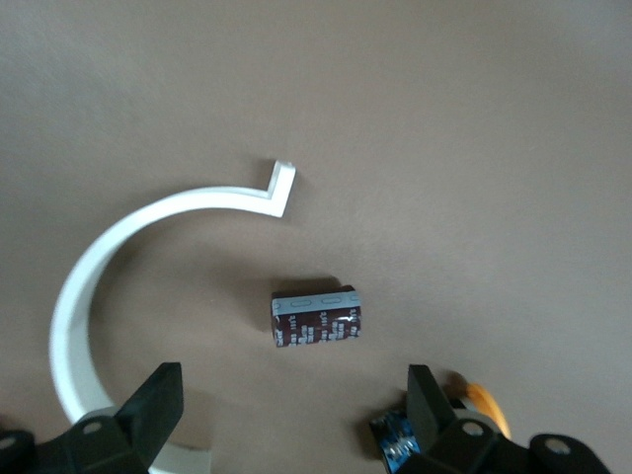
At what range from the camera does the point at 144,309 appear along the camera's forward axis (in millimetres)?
202

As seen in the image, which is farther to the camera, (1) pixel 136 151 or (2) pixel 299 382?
(2) pixel 299 382

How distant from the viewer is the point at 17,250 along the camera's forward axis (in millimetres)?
186

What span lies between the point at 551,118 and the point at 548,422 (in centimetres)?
21.3

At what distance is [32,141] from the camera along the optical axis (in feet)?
0.591

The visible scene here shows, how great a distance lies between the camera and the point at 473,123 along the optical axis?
22.7 cm

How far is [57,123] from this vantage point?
181mm

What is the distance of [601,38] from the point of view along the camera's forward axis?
0.774 ft

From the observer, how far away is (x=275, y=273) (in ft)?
0.705

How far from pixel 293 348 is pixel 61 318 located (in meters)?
0.118

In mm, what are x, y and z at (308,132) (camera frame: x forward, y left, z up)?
(207, 6, 59)

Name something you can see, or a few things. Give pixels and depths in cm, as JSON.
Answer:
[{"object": "capacitor", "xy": [316, 318], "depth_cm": 20.0}]

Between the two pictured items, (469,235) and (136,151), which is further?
(469,235)

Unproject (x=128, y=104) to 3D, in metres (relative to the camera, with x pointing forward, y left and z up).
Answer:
(0.187, 0.093, 0.067)

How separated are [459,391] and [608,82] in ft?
0.728

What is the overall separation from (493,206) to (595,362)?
15.0 centimetres

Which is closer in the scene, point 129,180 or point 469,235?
point 129,180

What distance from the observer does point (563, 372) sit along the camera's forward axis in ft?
0.893
